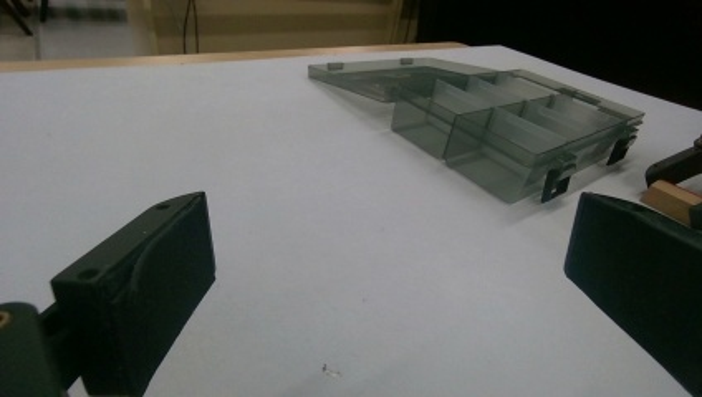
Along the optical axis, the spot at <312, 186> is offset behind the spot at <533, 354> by eighty millimetres.
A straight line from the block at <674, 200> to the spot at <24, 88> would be five hundred eight millimetres long.
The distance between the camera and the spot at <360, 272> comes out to one hundred seventy-nine millimetres.
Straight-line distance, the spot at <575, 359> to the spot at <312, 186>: one hundred sixty-six millimetres.
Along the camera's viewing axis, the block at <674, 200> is two hundred fifty-eight millimetres out.
